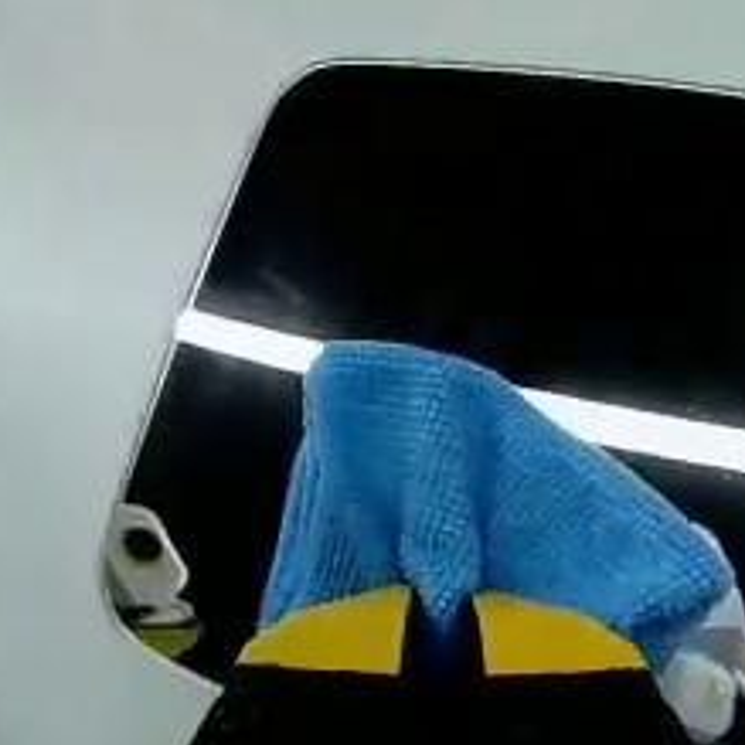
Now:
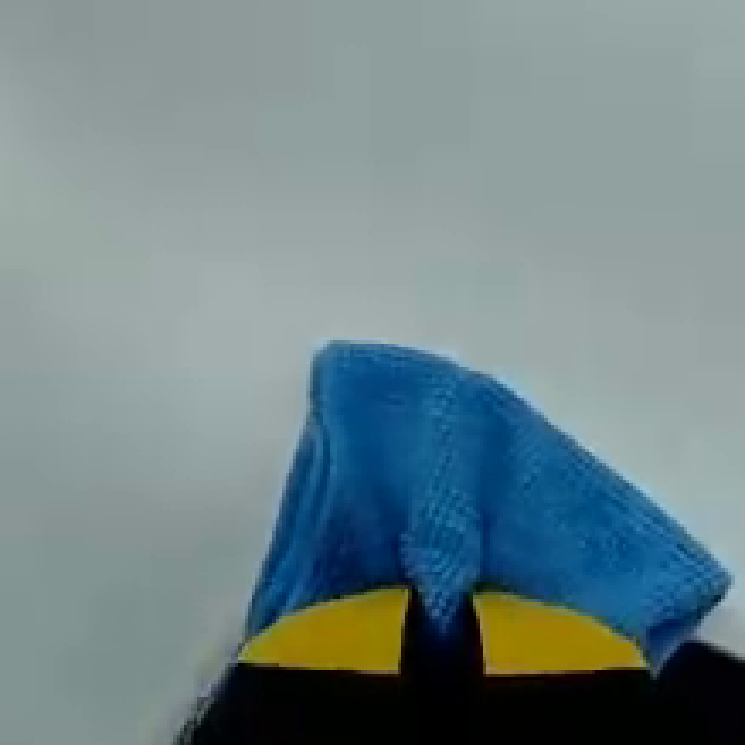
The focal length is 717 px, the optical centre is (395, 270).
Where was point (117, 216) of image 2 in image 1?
[87, 51]
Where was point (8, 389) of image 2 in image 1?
[27, 179]
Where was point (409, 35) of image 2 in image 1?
out of view
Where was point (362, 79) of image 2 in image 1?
out of view
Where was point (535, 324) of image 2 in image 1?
out of view
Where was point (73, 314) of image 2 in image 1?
[67, 114]
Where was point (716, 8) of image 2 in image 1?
out of view
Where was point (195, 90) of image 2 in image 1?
out of view
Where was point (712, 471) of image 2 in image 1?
[518, 4]
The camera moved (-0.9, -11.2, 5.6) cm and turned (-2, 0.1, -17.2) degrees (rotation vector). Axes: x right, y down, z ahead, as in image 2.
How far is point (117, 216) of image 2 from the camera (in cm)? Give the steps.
Match in image 1: (87, 51)
Lens distortion: too large to triangulate
Depth ≈ 19.5 cm
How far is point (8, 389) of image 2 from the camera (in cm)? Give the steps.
Match in image 1: (27, 179)
Lens distortion: too large to triangulate
Depth ≈ 17.5 cm
